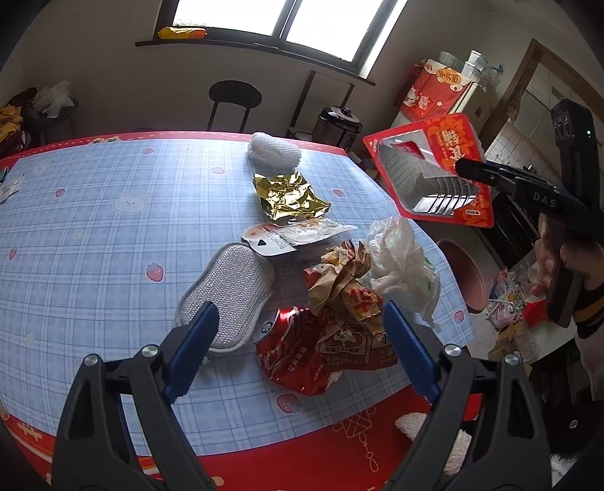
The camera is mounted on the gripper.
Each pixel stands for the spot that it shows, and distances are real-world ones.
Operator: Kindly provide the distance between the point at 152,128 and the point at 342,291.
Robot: About 137.8 cm.
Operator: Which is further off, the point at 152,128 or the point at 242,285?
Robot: The point at 152,128.
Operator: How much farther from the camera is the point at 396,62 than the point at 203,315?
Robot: About 116.3 cm.
